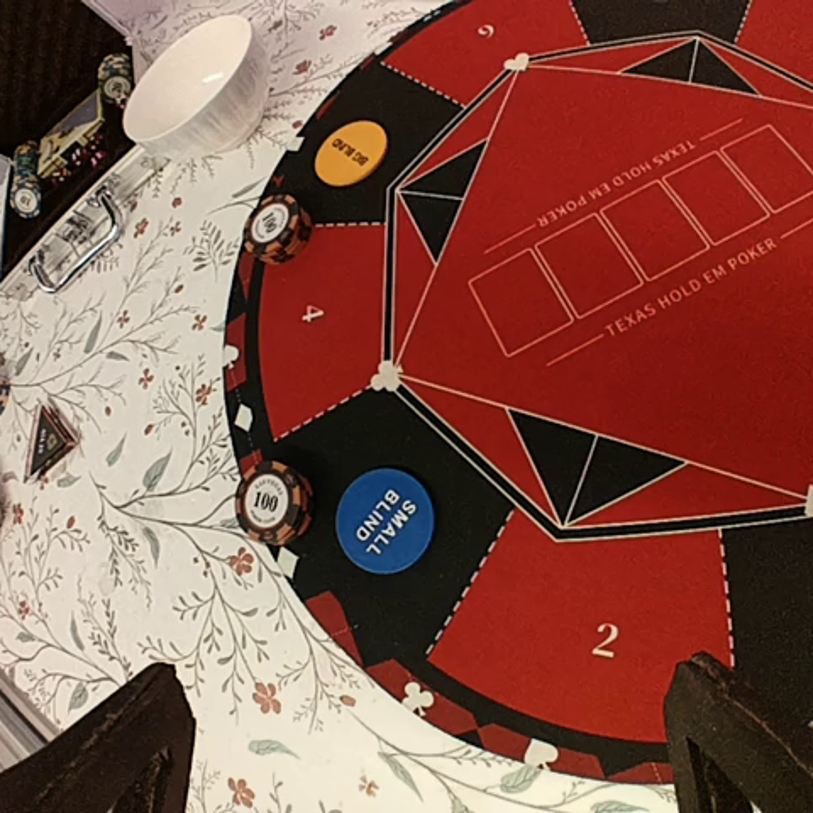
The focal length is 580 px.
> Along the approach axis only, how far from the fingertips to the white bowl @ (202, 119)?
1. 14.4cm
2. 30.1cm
2. 30.1cm
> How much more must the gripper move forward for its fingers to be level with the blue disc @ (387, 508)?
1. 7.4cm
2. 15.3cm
2. 15.3cm
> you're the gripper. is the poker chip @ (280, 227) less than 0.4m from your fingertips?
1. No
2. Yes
2. Yes
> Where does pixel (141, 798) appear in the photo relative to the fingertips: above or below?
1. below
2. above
1. below
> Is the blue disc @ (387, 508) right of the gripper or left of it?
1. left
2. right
1. left
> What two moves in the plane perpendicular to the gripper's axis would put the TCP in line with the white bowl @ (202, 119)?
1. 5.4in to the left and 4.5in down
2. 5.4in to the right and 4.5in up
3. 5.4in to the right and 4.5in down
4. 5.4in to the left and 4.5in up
4. 5.4in to the left and 4.5in up
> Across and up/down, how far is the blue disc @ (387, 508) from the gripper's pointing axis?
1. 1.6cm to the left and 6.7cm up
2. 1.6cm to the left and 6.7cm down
2. 1.6cm to the left and 6.7cm down
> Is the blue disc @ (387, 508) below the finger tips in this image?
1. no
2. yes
1. no
